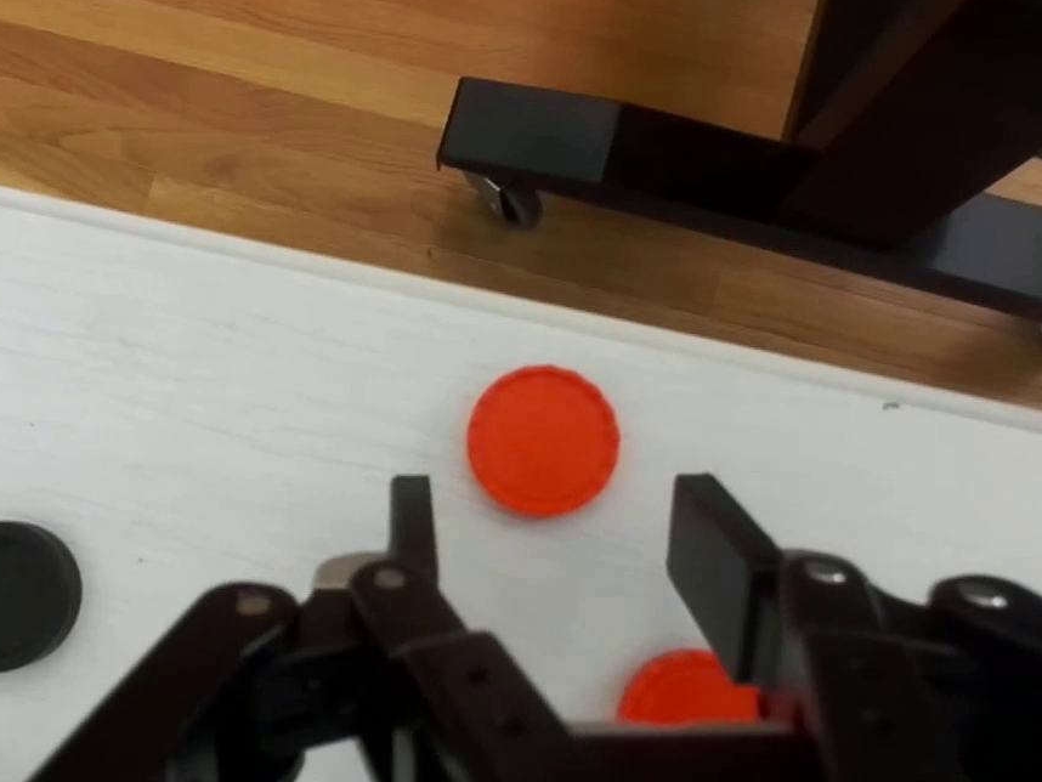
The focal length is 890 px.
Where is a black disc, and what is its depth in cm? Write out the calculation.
Position in the image: (4, 596)
Opposite edges: (1, 521), (1, 673)
Size in pixels = 673 − 521 = 152 px
True size ≈ 3.1 cm
Depth = focal length × true size / size in pixels = 890 × 3.1 / 152 = 18.2 cm
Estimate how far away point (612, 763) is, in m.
0.08
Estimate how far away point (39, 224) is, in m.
0.20
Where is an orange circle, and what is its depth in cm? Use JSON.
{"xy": [543, 441], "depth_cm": 18.6}
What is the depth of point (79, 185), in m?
0.89
